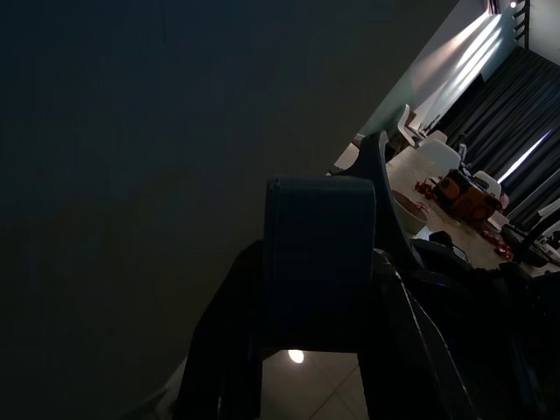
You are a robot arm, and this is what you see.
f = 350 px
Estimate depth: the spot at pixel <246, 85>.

Depth: 28.2 cm.

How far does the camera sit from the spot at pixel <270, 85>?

Around 30.4 cm.

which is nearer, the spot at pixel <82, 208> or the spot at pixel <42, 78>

Closer: the spot at pixel <42, 78>

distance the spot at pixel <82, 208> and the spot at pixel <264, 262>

Roughly 22.5 cm.

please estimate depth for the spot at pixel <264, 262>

Around 8.3 cm.

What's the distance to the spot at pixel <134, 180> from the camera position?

I'd say 27.2 cm.

